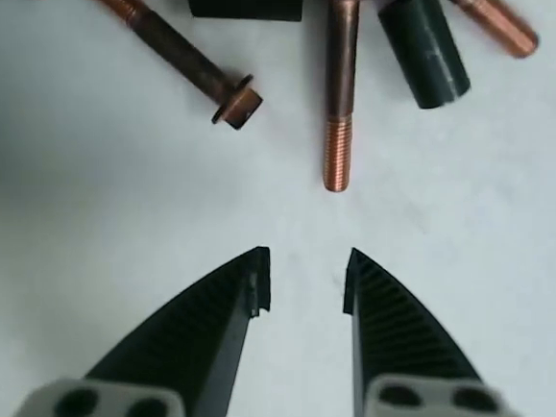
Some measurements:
(1) Need depth of the sleeve seen at <423, 48> from the camera. [cm] Digits only.
Solution: 13.4
(2) the camera and the copper bolt seen at <340, 85> less than 7 centimetres apart? Reply YES or NO.
Solution: NO
(3) Need to know if pixel <210, 195> is further from the camera than pixel <388, 293>. Reply YES or NO.
Solution: YES
(4) What's farther from the viewpoint: pixel <533, 205> or pixel <227, 295>?
Solution: pixel <533, 205>
(5) Need depth of pixel <398, 251> from the camera. [cm] Digits only.
Solution: 17.8
(6) How far does pixel <51, 290> lie from the point of view of this shot (cm)? Digits only.
Solution: 19.8
